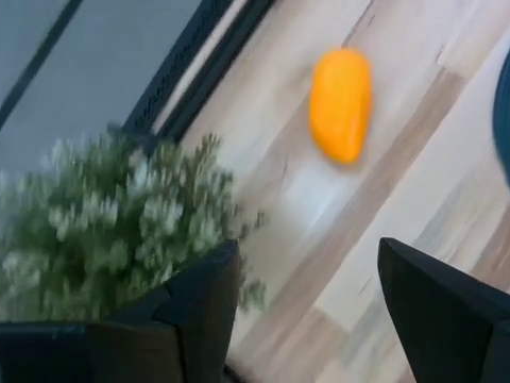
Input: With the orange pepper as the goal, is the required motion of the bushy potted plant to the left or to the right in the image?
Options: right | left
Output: right
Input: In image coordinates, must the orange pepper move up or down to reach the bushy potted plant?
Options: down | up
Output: down
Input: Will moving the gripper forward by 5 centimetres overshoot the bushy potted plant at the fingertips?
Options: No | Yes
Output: No
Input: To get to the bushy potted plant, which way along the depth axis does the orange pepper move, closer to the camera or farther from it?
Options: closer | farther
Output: closer
